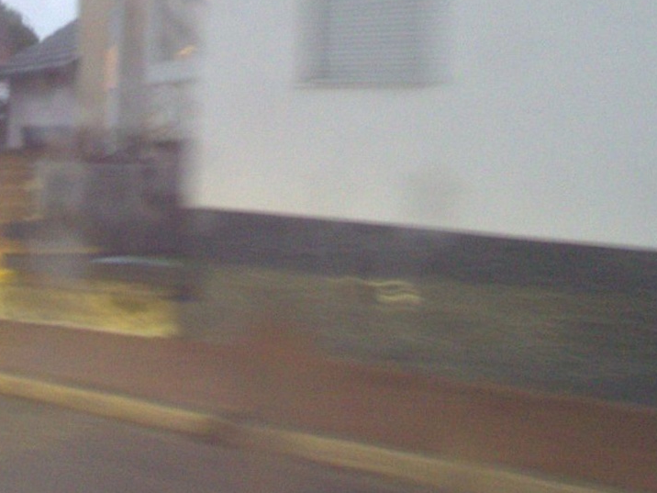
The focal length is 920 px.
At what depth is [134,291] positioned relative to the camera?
757 centimetres

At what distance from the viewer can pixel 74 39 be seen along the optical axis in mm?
18500

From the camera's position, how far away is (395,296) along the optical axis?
6416 millimetres

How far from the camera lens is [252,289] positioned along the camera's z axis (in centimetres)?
693

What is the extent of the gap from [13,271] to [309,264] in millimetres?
2898

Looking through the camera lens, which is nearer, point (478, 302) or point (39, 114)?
point (478, 302)

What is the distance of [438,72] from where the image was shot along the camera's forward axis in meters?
6.25

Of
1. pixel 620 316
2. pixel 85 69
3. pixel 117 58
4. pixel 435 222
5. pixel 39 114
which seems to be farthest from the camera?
pixel 39 114

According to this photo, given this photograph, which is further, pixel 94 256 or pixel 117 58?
pixel 117 58

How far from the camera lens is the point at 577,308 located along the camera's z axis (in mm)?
5930

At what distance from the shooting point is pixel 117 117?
48.4 ft

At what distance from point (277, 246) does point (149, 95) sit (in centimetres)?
568

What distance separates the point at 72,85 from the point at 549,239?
12.7m

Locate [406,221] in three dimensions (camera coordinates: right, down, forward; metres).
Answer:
(0.49, -0.17, 6.35)

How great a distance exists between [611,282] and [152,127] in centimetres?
720

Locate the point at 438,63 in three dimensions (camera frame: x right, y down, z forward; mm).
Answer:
(703, -1172, 6230)

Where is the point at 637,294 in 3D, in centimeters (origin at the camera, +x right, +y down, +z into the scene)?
(170, 24, 580)

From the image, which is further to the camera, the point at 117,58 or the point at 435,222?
the point at 117,58

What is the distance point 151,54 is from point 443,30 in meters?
7.59

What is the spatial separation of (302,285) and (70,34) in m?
14.4

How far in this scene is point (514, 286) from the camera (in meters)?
6.03

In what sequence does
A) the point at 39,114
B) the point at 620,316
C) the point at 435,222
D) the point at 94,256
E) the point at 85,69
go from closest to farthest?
the point at 620,316, the point at 435,222, the point at 94,256, the point at 85,69, the point at 39,114

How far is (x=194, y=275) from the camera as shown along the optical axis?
7.25 m
